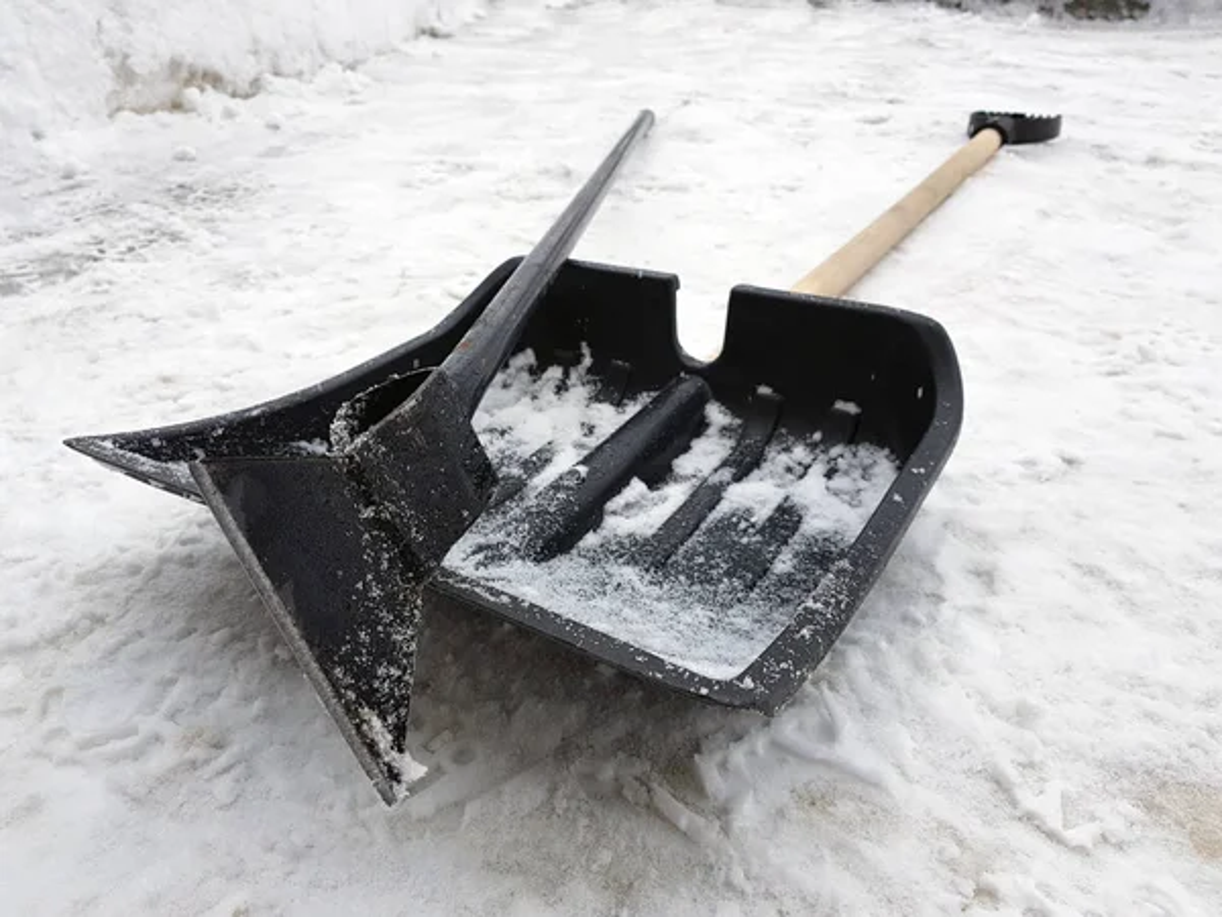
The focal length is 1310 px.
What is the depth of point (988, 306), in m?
1.276
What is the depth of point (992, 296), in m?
1.297
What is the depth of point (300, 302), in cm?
131.7
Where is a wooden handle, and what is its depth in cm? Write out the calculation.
Pixel: (899, 221)
Edges: (811, 294), (998, 133)
Apparent span = sqrt((998 - 811)**2 + (294 - 133)**2) = 247 px
True span ~ 25.0 cm
Distance from the camera = focal length * true span / apparent span = 1310 * 25.0 / 247 = 132.6 cm
